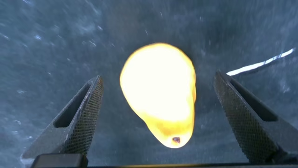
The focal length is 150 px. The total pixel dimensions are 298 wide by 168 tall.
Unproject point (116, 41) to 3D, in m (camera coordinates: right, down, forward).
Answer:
(-0.029, -0.042, 0.149)

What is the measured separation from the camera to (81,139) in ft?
0.28

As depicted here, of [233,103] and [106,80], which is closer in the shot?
[233,103]

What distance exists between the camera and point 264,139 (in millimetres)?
69

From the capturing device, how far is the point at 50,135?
7.5cm

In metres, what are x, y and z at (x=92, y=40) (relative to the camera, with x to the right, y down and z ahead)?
(-0.053, -0.043, 0.149)

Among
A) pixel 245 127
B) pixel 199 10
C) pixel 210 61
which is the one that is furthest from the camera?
pixel 210 61

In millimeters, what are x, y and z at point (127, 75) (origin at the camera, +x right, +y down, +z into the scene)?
(-15, -7, 123)

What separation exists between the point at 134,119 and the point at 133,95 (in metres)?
0.08

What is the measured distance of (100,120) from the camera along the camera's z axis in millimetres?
191

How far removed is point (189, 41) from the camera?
0.490 feet

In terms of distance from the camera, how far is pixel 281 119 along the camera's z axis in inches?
2.92

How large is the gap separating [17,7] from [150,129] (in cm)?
16.1

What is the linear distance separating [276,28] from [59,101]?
244 millimetres

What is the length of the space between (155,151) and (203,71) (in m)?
0.13

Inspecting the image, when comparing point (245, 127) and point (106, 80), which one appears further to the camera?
point (106, 80)

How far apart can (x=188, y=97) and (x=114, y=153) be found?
6.52 inches

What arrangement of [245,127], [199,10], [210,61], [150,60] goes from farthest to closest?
[210,61], [199,10], [150,60], [245,127]

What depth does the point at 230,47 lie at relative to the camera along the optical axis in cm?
15.2

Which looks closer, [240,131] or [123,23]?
[240,131]

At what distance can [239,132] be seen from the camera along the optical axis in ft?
0.29

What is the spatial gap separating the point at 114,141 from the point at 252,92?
7.30 inches

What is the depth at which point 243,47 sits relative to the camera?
0.15 m
